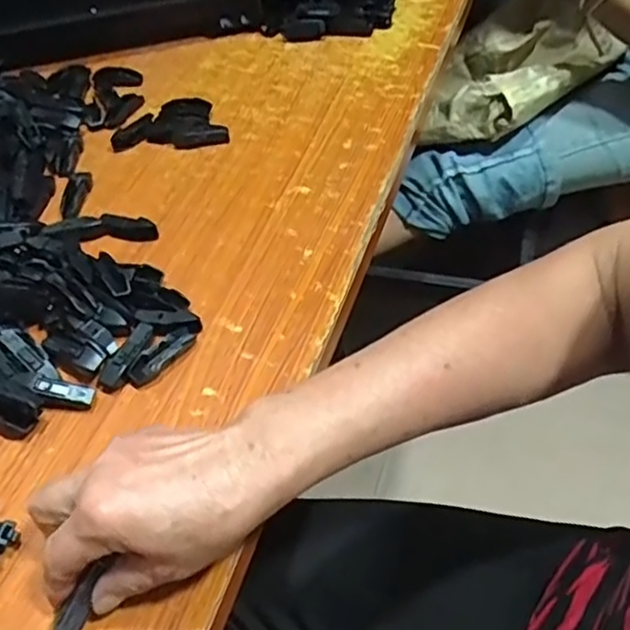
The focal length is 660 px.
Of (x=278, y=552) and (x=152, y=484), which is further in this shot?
(x=278, y=552)

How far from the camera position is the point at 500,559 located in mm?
470

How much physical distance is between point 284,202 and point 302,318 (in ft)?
0.424

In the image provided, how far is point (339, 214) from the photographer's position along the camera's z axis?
557 mm

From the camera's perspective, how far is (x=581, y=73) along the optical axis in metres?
0.803

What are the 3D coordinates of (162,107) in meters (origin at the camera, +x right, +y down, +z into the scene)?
(-0.152, -0.206, 0.658)

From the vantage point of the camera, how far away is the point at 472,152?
0.817 m

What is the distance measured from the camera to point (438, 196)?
0.843m

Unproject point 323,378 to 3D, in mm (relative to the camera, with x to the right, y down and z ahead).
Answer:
(5, 34, 351)

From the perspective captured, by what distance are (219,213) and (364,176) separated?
0.130 metres

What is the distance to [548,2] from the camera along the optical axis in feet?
3.336

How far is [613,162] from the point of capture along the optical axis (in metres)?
0.800

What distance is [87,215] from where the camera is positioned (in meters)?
0.567

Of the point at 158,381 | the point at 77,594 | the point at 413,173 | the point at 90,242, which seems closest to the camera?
the point at 77,594

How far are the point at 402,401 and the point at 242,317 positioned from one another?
0.622 ft

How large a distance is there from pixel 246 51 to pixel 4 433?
483 millimetres

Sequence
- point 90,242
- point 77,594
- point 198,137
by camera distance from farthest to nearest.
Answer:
point 198,137 → point 90,242 → point 77,594

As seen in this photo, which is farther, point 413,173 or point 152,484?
point 413,173

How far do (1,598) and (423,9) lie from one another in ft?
2.309

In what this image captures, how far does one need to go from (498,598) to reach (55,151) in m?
0.531

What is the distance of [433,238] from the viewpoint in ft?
2.886

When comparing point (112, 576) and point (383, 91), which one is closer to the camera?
point (112, 576)

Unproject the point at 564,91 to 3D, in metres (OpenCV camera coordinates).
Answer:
(0.300, -0.269, 0.797)
